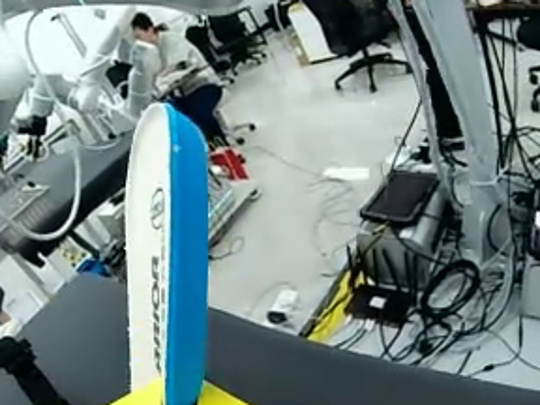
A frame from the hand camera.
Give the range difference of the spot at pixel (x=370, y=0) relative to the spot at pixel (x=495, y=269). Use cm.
~245.5 centimetres

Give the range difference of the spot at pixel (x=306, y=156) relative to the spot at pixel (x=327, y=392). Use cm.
~220.3 centimetres

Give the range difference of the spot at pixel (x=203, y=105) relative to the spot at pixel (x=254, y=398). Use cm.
~235.5 centimetres

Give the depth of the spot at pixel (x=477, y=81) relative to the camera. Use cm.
~86.8 centimetres

